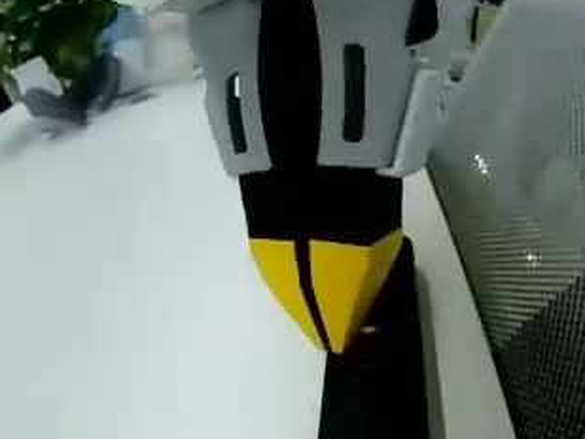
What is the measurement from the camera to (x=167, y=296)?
0.211 metres

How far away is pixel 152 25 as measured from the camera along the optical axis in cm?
57.8

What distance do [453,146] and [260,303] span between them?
6.99 inches

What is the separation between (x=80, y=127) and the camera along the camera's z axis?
540mm

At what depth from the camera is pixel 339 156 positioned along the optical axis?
11.3cm

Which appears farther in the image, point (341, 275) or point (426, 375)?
point (426, 375)

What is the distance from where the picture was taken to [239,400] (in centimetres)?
15.2

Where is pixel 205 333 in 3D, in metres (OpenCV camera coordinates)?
(-0.043, 0.053, 0.185)

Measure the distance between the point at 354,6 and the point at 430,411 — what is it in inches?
5.46

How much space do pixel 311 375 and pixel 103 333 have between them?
11.6 cm

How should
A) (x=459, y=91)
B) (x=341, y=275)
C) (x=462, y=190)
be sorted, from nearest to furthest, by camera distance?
(x=341, y=275), (x=462, y=190), (x=459, y=91)

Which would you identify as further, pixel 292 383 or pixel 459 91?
pixel 459 91

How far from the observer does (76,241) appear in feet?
0.902

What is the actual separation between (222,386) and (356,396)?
0.202ft

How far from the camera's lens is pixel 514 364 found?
0.521 feet

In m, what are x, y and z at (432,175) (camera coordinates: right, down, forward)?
(0.102, -0.034, 0.283)

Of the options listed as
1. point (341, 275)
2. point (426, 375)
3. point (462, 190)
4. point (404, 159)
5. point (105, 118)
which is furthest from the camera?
point (105, 118)

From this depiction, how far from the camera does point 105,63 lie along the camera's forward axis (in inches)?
22.57

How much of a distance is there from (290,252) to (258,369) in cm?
6.2

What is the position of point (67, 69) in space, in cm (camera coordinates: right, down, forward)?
(-38.9, -25.5, 56.4)

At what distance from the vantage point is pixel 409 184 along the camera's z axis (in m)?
0.272

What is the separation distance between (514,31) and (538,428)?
0.251m

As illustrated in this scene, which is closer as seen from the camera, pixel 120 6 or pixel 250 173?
pixel 250 173
